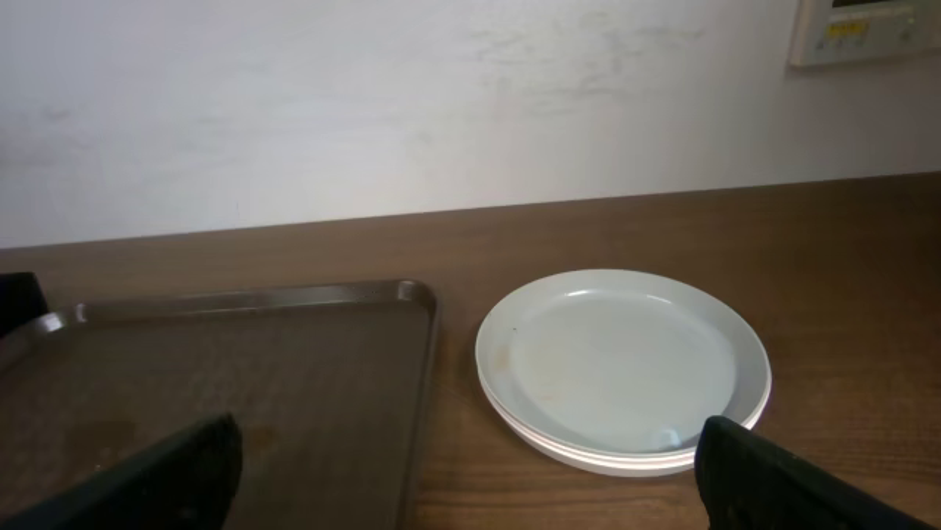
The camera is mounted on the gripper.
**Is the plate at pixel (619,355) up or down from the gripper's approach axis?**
Move down.

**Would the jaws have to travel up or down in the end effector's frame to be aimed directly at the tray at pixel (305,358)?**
Move the gripper down.

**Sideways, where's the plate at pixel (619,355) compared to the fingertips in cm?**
Close to 10.8 cm right.

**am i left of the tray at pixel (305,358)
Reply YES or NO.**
NO.

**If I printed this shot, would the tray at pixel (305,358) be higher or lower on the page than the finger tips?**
The tray at pixel (305,358) is higher in the shot.

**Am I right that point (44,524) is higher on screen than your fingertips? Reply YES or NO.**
NO.

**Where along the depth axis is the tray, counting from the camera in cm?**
Roughly 38.7 cm.

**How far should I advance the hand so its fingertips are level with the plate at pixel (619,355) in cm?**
Still 21.2 cm.

